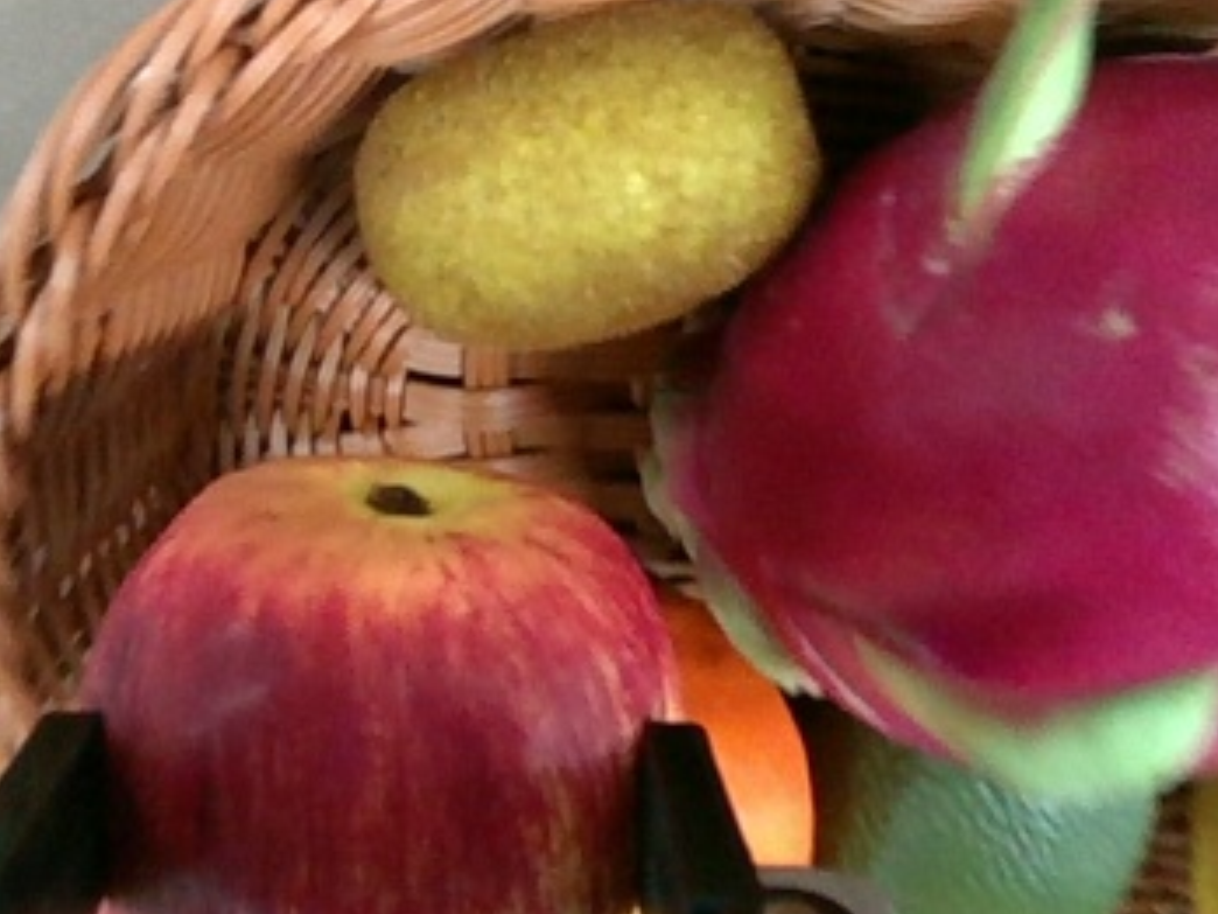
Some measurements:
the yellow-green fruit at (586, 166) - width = 2 inches
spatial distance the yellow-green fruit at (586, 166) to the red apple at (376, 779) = 3 inches
